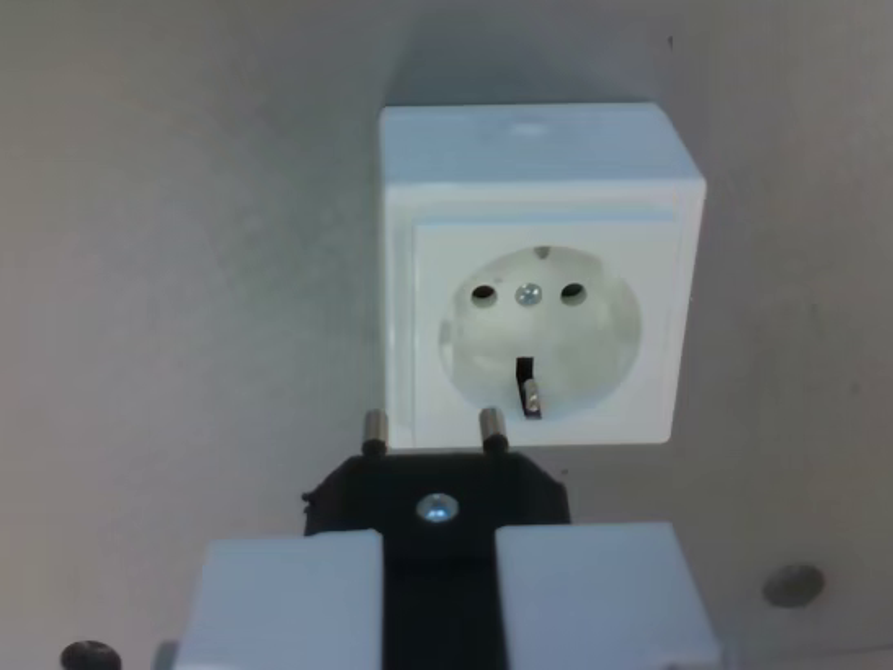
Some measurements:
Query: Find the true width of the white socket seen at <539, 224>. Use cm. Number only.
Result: 6.0
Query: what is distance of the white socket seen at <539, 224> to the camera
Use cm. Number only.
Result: 18.5
